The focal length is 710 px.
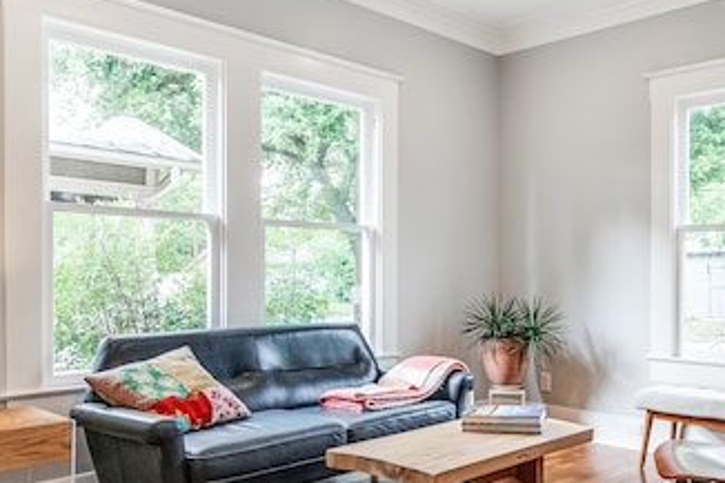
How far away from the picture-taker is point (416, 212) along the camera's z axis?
4.95 meters

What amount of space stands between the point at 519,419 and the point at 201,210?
217 cm

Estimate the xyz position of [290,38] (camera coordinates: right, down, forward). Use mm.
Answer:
(-396, -1190, 4358)

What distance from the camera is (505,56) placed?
5445 mm

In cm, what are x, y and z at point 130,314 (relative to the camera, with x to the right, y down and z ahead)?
(-115, 38, 382)

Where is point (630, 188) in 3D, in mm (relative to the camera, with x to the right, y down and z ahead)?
(1814, -364, 4569)

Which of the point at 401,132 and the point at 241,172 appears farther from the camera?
the point at 401,132

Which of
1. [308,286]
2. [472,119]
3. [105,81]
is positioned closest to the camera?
[105,81]

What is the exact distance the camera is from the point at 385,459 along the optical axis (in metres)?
2.39

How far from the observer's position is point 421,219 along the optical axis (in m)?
4.97

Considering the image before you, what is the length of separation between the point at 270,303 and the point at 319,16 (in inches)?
70.0

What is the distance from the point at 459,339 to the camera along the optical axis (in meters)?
5.18

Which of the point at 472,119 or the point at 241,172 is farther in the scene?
the point at 472,119

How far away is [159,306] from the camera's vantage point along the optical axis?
3916 millimetres

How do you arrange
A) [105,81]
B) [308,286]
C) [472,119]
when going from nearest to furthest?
[105,81]
[308,286]
[472,119]

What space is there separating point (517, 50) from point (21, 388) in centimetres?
392

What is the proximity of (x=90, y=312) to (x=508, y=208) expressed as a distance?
301cm

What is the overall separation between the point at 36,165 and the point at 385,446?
2073 millimetres

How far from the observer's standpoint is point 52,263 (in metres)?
3.57

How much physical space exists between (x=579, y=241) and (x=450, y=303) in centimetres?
104

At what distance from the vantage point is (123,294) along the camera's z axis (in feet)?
12.5

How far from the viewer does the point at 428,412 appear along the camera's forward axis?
3669 mm

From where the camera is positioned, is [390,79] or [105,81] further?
[390,79]
